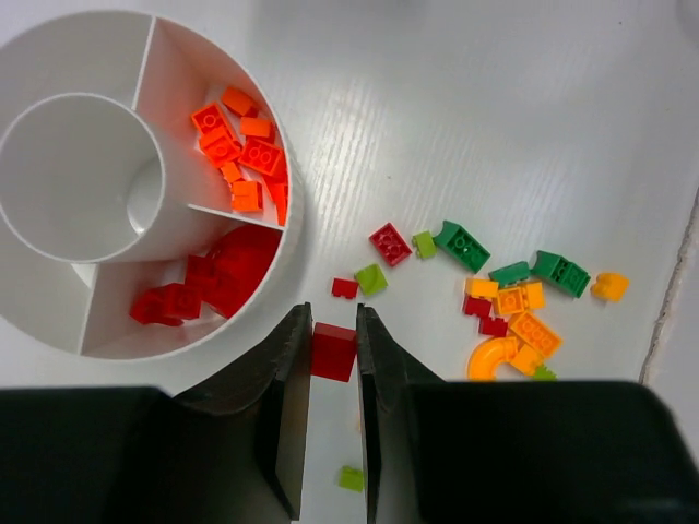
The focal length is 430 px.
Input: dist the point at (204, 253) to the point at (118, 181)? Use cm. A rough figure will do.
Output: 6 cm
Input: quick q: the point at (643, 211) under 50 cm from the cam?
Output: Yep
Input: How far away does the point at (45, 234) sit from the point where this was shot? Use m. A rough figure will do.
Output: 0.17 m
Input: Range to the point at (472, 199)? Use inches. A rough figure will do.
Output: 11 in
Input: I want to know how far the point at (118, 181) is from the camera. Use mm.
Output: 228 mm
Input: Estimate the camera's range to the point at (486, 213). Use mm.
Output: 274 mm
